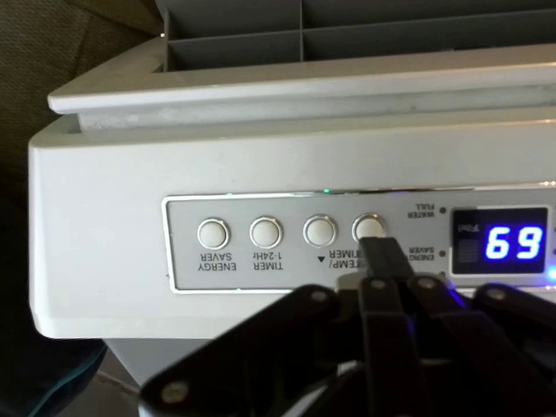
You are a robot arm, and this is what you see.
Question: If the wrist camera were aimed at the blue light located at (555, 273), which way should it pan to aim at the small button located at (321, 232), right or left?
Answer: left

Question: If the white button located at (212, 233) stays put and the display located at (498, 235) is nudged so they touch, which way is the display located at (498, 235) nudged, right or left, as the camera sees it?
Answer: left

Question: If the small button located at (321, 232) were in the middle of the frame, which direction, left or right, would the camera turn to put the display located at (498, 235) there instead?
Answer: right

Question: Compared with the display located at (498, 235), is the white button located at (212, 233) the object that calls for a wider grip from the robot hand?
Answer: no

